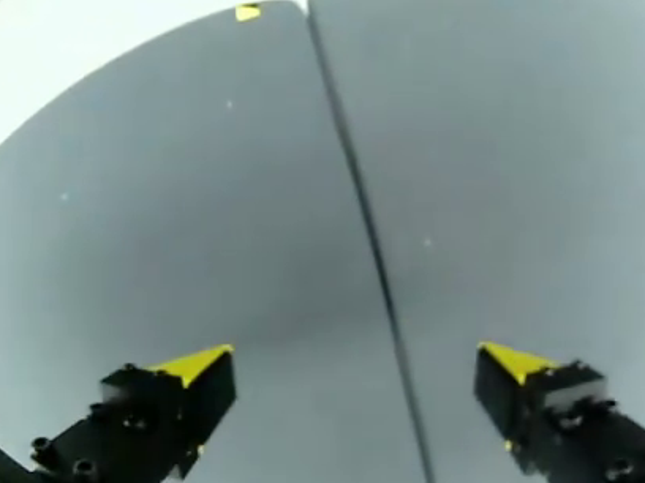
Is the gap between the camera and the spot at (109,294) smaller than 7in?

no

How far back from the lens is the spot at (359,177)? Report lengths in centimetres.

around 19.9cm

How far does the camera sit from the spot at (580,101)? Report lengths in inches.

around 7.1in

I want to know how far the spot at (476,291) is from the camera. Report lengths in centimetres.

around 19.5cm

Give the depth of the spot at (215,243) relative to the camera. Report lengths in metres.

around 0.209m

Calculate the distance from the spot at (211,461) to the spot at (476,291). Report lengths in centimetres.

around 24.1cm

